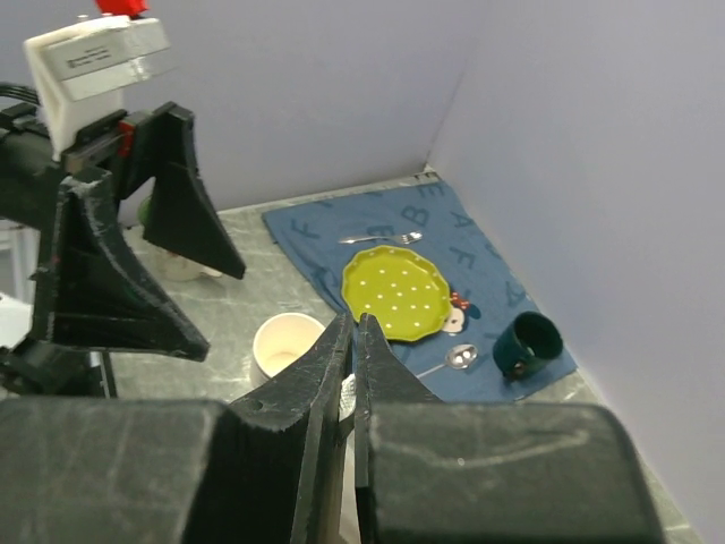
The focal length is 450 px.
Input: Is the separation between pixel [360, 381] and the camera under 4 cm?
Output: No
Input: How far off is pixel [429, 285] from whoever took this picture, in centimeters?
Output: 81.5
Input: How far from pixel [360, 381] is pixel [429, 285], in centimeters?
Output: 73.3
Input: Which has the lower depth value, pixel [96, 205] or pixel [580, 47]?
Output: pixel [96, 205]
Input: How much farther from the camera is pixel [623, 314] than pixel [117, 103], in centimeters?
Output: 45.9
